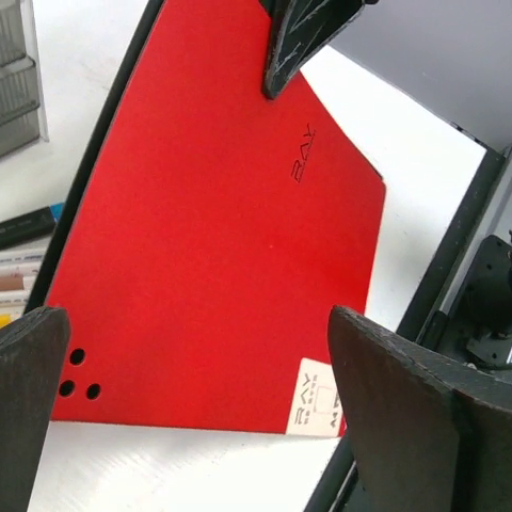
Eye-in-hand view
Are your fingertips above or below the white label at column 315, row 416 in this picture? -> The fingertips appear above the white label at column 315, row 416 in the picture.
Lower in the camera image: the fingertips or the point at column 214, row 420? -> In the camera image, the point at column 214, row 420 appears lower than the fingertips.
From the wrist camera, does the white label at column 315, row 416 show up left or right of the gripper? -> Right, no doubt.
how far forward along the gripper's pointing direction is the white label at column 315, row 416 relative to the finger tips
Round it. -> I'd say 0.06 m.
